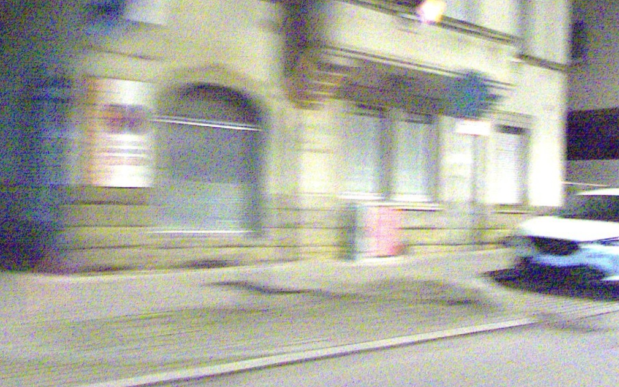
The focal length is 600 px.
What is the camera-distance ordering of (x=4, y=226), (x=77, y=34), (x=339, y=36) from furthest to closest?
1. (x=4, y=226)
2. (x=339, y=36)
3. (x=77, y=34)

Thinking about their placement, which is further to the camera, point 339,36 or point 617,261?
point 339,36

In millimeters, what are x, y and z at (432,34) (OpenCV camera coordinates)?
(2223, -2830, 11605)

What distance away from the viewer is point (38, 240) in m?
9.70

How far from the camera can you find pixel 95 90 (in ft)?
26.8

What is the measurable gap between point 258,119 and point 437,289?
3.91 m

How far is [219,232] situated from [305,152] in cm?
210

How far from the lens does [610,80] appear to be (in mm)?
19959

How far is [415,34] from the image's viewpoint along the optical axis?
1128cm

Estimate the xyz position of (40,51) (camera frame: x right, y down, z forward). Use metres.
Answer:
(-4.59, -2.34, 9.68)

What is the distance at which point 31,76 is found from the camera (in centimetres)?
998

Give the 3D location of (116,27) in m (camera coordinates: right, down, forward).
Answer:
(-2.48, -2.06, 7.43)

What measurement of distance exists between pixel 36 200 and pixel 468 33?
8.73m

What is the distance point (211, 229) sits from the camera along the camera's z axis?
975 cm

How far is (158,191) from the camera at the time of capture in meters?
9.28

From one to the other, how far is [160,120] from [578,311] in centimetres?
621

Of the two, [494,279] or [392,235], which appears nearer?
[494,279]

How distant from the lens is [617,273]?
922 cm

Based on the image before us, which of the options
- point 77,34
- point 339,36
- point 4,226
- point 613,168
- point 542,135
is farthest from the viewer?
point 613,168

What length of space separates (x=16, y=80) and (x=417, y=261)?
8174 mm

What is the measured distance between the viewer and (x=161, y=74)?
8835mm

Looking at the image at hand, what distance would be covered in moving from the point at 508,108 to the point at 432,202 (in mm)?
3280

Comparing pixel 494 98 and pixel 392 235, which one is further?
pixel 494 98
